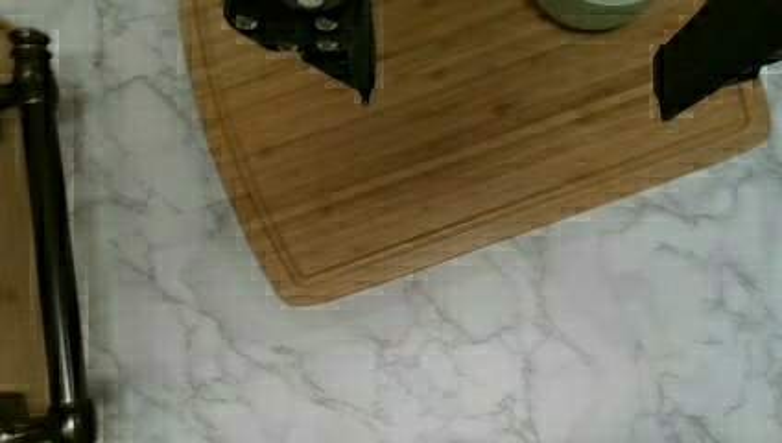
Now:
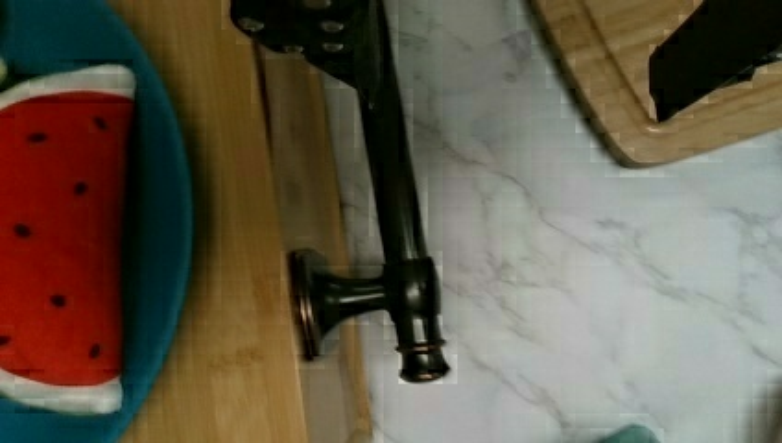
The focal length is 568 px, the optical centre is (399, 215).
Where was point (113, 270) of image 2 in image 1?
out of view
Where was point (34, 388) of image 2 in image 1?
out of view
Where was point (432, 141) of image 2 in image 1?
[149, 285]
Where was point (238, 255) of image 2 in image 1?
out of view
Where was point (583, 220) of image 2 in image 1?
[262, 347]
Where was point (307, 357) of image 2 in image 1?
out of view
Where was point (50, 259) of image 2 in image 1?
out of view
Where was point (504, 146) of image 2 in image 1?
[204, 289]
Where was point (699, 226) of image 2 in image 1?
[346, 349]
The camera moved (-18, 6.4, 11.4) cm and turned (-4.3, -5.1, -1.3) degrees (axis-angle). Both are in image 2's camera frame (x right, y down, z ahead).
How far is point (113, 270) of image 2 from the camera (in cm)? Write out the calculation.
Match in image 1: out of view, so can't triangulate
Depth ~ 21.0 cm
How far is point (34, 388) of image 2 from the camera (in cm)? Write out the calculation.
Match in image 1: out of view, so can't triangulate
Depth ~ 19.2 cm
